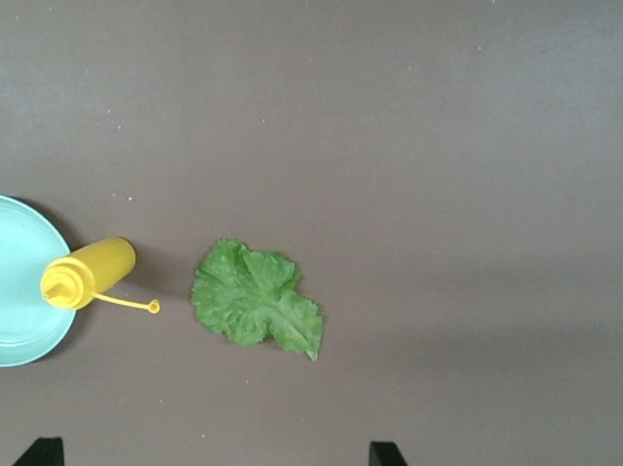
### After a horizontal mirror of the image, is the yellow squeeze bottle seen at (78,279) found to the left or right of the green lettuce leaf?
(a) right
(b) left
a

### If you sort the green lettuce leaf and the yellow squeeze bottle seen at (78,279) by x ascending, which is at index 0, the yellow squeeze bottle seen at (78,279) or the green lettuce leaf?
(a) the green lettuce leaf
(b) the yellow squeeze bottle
b

